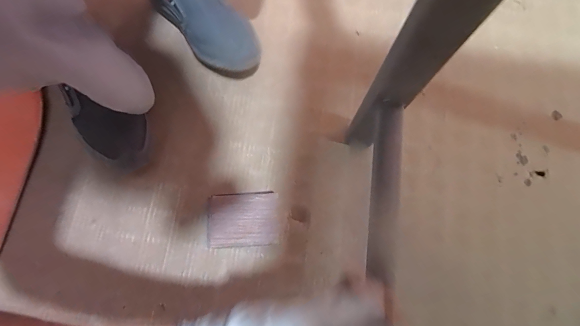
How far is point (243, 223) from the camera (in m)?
0.425
